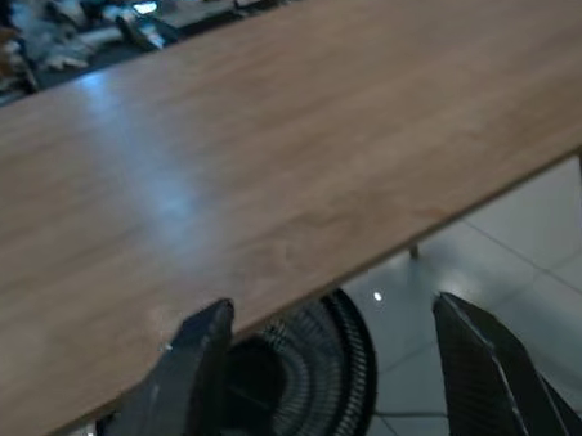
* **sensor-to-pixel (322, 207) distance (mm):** 396
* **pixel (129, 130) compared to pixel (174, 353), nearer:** pixel (174, 353)
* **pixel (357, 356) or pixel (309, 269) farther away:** pixel (357, 356)
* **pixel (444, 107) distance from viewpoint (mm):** 479
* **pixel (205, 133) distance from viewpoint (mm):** 553
